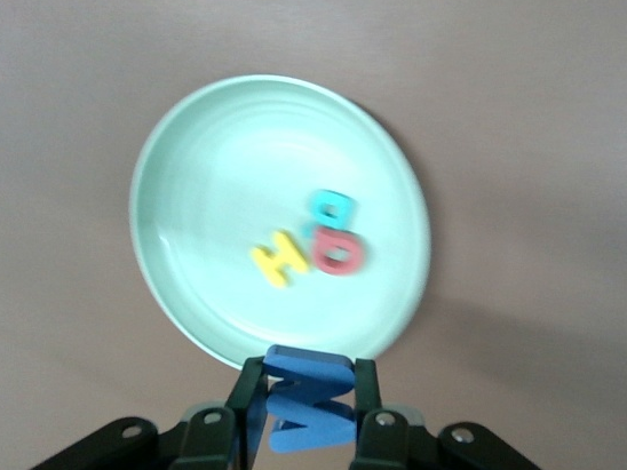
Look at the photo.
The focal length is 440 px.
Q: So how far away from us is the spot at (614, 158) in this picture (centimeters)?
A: 23.5 cm.
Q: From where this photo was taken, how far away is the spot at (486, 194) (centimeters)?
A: 26.1 cm.
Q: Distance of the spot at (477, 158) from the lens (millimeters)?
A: 257 mm.
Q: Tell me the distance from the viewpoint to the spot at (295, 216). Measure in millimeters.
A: 298 mm.
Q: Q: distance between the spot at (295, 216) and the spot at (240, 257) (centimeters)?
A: 5.3 cm.
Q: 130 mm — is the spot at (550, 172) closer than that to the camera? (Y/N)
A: N.
